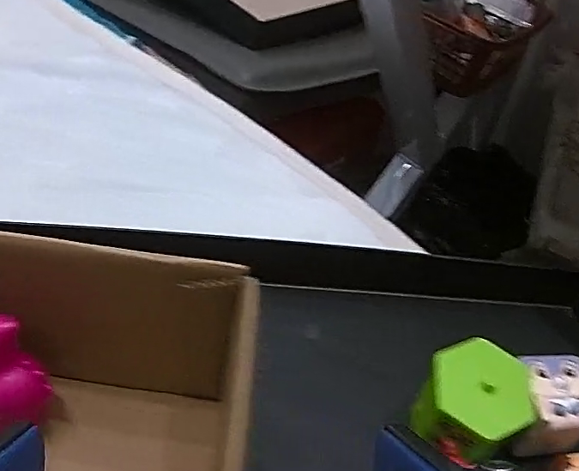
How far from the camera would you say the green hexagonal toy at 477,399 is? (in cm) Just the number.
28.0
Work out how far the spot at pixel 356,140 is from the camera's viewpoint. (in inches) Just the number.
33.0
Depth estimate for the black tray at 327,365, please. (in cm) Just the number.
33.5
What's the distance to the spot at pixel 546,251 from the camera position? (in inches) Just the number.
27.1
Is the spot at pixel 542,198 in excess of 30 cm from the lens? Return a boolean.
true
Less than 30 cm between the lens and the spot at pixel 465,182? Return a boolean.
false
